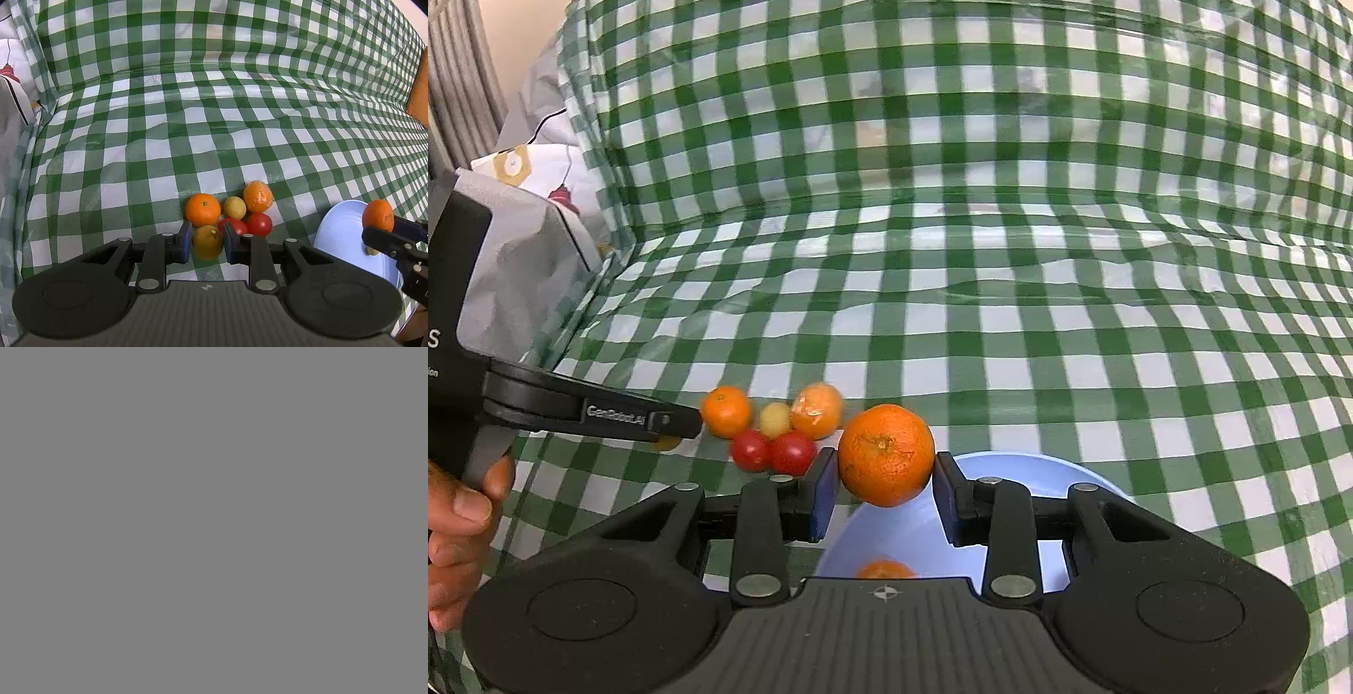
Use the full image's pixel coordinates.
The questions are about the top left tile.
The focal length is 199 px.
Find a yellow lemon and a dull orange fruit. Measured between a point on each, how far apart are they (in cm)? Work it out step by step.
Yellow lemon: pixel (234, 207), depth ≈ 22.2 cm
Dull orange fruit: pixel (207, 242), depth ≈ 13.3 cm
Gap in the image plane ≈ 3.2 cm
Depth gap = 22.2 − 13.3 = 8.9 cm
Distance = √(gap in the image plane² + depth gap²) = √(3.2² + 8.9²) = 9.5 cm
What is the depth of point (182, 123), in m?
0.290
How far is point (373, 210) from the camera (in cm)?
12.6
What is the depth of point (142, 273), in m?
0.065
